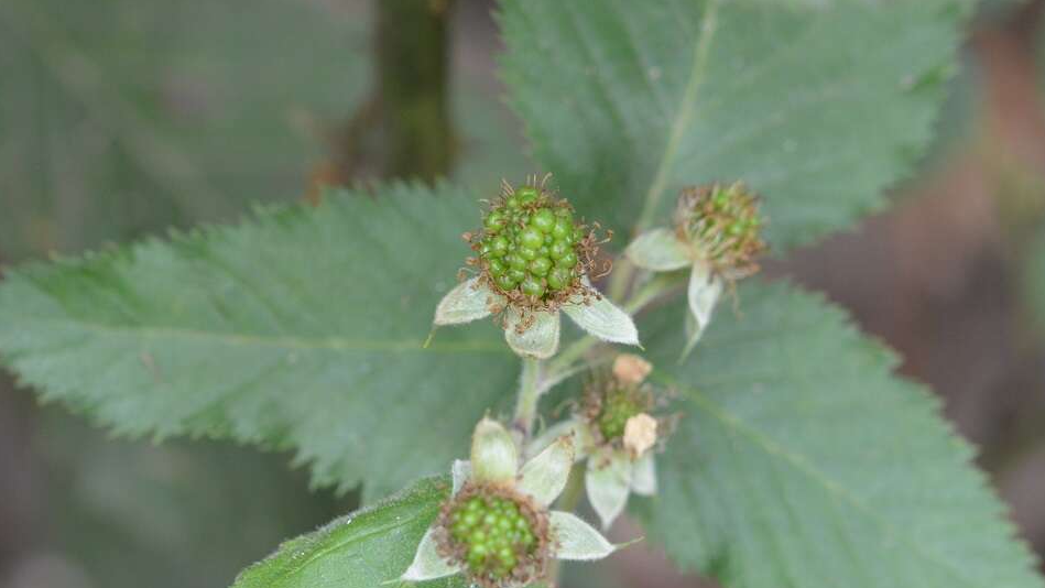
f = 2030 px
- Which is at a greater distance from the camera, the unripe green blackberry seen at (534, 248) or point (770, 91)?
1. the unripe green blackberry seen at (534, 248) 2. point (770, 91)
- 2
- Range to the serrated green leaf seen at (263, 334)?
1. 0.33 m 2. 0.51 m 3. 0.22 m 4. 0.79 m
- 3
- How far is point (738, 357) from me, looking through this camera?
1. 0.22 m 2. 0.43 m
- 1
